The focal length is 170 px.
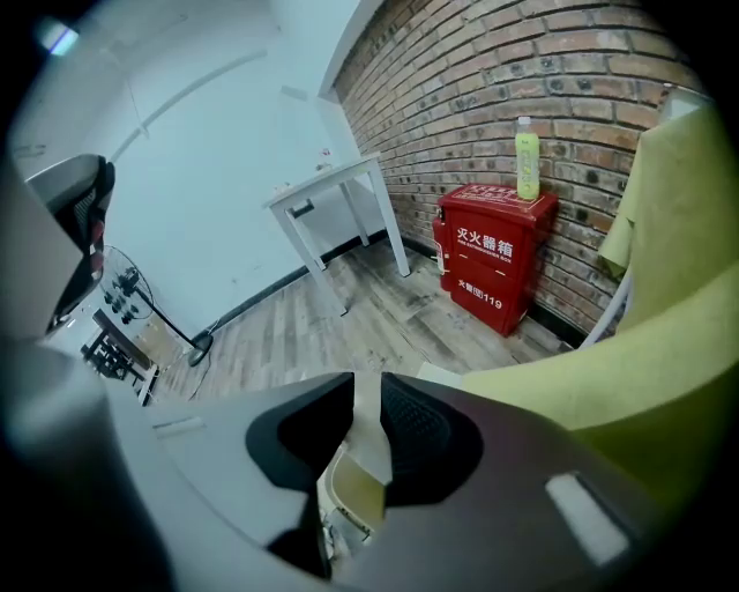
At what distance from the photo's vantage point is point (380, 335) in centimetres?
85.9

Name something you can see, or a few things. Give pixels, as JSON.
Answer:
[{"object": "lid", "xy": [367, 439]}]

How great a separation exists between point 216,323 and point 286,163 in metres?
1.739

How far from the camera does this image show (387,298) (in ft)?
3.422

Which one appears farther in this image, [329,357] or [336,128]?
[336,128]

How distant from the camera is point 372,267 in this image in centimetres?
136.8

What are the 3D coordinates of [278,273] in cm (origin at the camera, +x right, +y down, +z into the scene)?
(-90.8, -15.6, 160.2)

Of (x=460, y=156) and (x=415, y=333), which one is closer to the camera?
(x=460, y=156)

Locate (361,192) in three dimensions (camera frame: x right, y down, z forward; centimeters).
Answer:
(-7.8, -85.2, 142.2)

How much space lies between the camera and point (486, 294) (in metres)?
0.595

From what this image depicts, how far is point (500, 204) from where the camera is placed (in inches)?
15.39

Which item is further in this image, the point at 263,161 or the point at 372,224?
the point at 372,224

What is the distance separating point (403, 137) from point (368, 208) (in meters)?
0.796

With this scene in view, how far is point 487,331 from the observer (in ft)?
2.186

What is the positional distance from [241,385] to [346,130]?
200.7cm

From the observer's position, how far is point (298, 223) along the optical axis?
1449 millimetres

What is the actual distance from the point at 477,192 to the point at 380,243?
1201 mm

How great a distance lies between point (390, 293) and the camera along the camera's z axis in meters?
1.071
